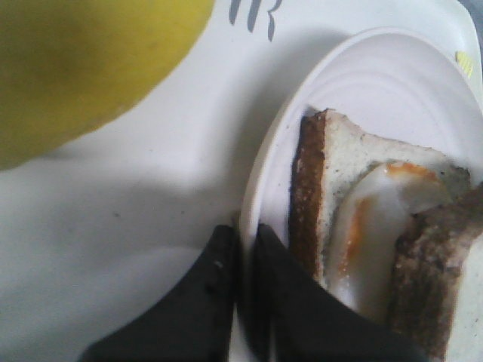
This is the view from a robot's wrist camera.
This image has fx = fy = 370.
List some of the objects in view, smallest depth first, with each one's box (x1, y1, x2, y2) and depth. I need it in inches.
yellow fruit: [0, 0, 213, 168], 2.6 in
bread slice: [388, 184, 483, 362], 5.0 in
bread slice: [289, 109, 469, 286], 5.7 in

